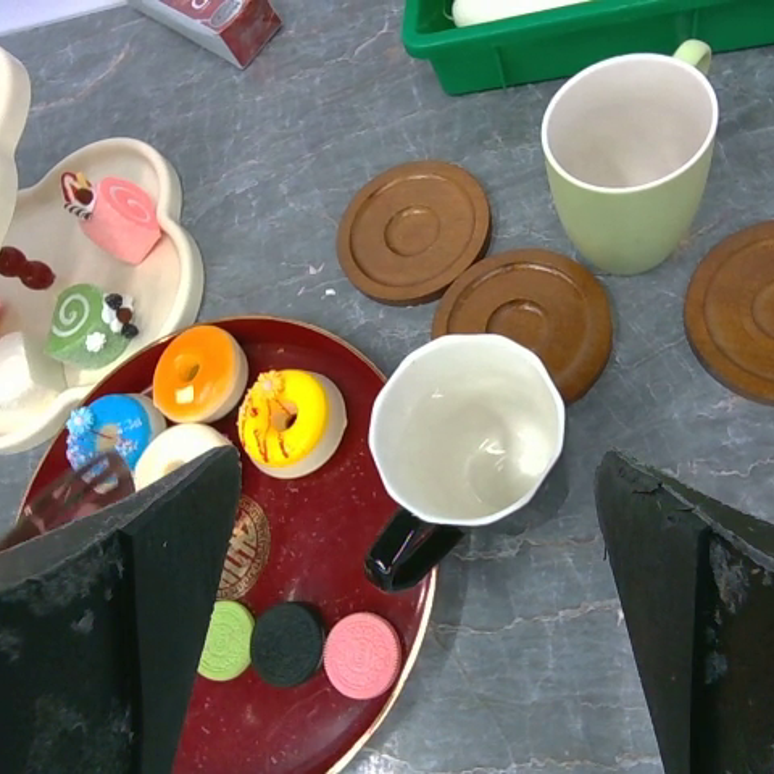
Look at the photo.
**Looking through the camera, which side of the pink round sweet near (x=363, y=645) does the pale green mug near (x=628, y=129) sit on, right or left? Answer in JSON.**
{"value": "right"}

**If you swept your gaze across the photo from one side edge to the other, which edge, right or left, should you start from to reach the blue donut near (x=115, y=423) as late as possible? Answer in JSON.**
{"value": "right"}

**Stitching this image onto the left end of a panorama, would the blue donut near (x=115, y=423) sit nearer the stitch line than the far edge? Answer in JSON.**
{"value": "no"}

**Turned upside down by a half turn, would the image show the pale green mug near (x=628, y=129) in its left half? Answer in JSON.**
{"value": "yes"}

